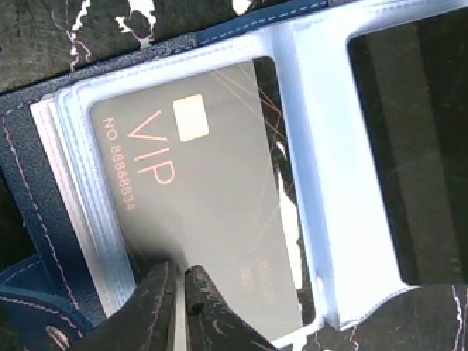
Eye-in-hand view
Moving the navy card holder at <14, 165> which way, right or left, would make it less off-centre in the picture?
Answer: right
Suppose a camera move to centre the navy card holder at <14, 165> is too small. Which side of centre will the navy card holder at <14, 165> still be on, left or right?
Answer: left
